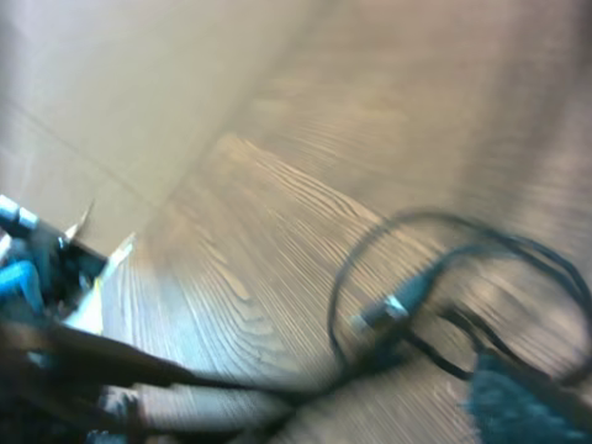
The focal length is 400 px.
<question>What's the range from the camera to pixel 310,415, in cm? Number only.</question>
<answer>33.1</answer>
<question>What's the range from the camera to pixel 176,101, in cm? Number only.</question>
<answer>79.6</answer>
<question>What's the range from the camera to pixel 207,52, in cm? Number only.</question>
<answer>79.0</answer>
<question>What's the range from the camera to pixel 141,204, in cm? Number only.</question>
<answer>83.5</answer>
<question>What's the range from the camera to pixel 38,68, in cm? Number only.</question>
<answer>67.1</answer>
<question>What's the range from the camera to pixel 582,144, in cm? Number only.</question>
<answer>30.3</answer>
